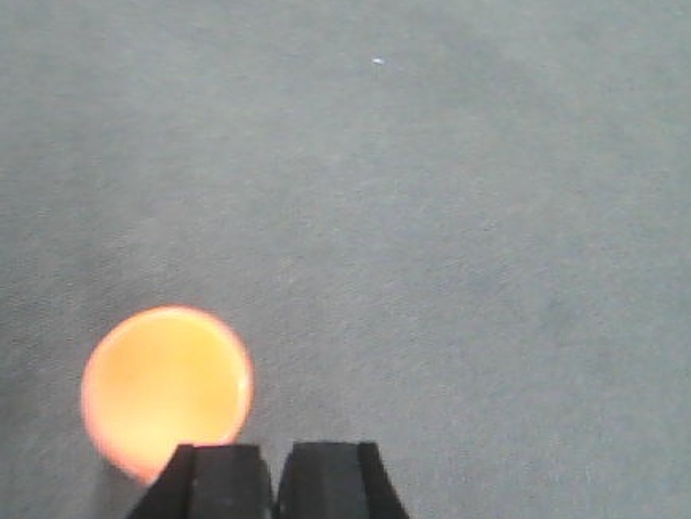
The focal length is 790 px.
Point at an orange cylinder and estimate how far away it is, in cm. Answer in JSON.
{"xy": [166, 387], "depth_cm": 21.6}
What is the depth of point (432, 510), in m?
0.279
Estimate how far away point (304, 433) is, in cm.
28.5
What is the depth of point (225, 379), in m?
0.217
